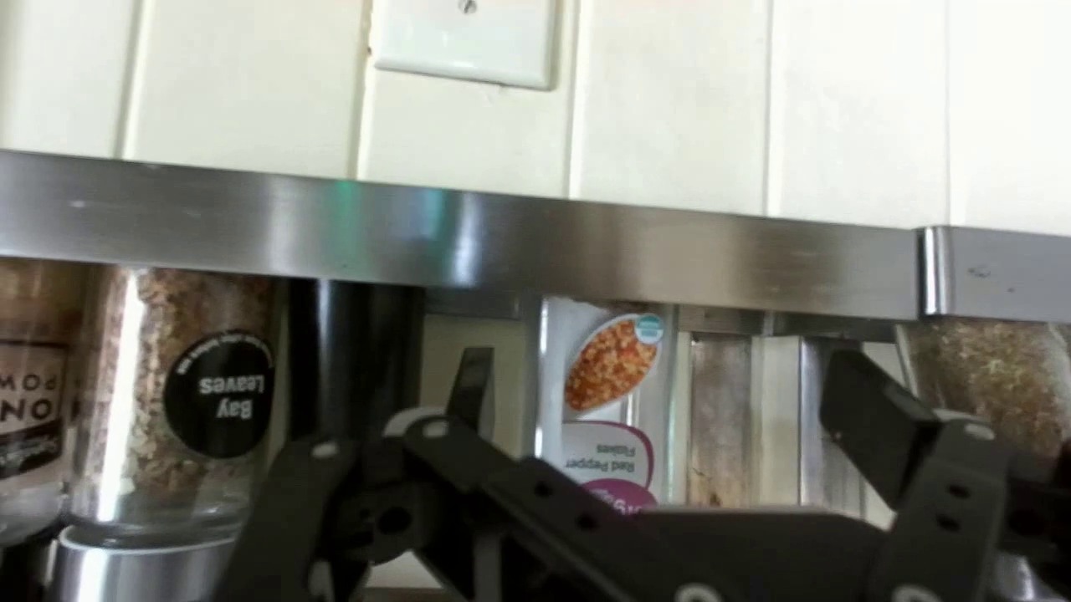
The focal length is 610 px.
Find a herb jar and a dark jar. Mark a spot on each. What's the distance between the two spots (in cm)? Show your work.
Herb jar: at (996, 393), depth ≈ 16.4 cm
Dark jar: at (356, 359), depth ≈ 16.6 cm
Offset across the image ≈ 17.2 cm
Depth offset = 16.6 − 16.4 = 0.2 cm
Distance = √(offset across the image² + depth offset²) = √(17.2² + 0.2²) = 17.2 cm
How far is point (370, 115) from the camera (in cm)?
23.5
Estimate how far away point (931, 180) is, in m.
0.256
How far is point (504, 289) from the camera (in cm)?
14.9
